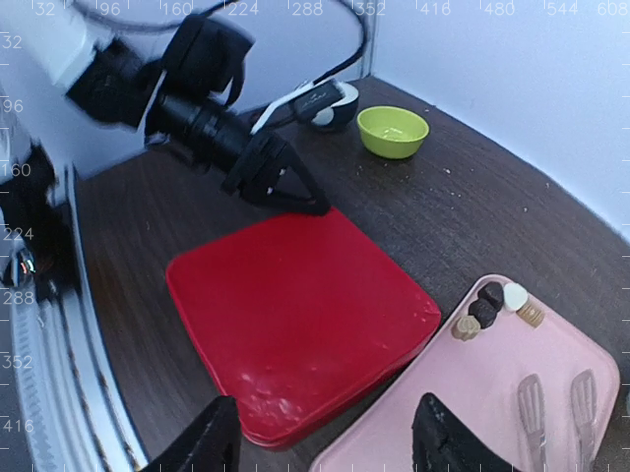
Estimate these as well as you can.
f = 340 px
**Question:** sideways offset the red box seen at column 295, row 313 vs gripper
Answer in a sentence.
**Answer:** In the left-right direction, the red box seen at column 295, row 313 is displaced from the claw by 0.021 meters left.

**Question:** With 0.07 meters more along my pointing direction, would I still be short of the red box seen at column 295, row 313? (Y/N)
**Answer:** Y

